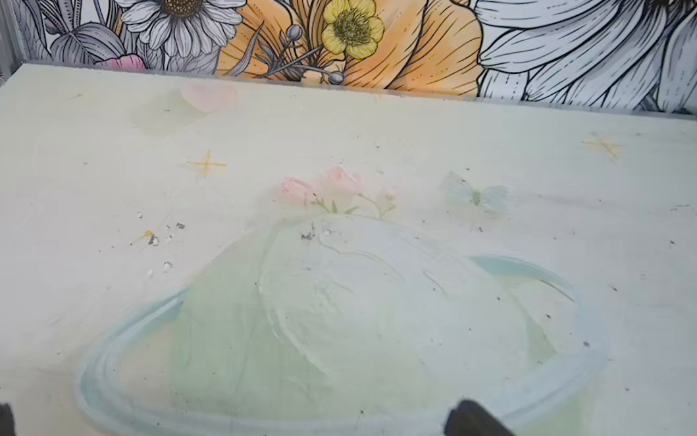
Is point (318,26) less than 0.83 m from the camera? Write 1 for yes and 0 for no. 1
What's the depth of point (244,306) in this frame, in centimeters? 24.0 cm
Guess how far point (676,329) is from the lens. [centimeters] 30.0 cm
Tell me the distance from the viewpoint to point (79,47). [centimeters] 40.0 cm
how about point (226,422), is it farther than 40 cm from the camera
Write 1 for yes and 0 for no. 0
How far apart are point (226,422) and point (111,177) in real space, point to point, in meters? 0.179 m
